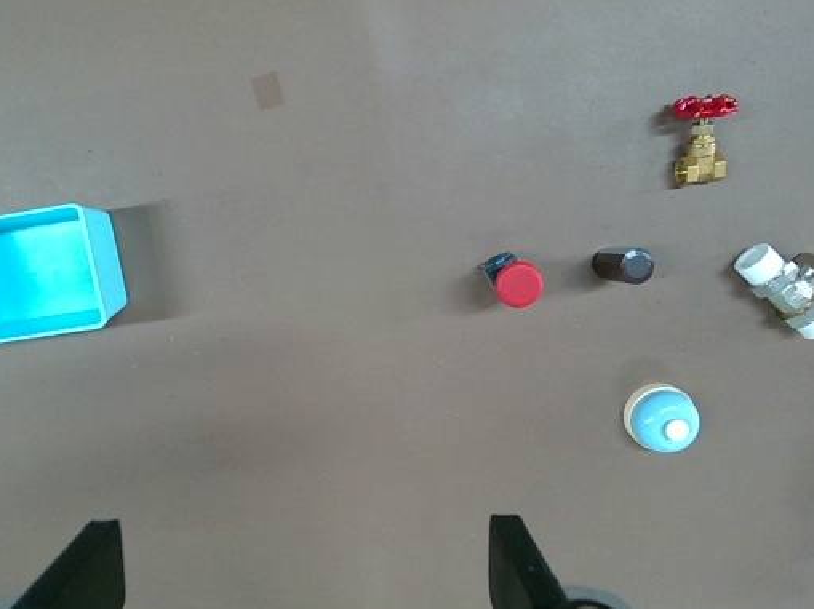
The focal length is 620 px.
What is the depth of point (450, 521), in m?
0.622
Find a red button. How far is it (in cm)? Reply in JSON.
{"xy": [520, 282], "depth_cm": 50.7}
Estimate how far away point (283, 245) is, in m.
0.585
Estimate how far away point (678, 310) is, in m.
0.581
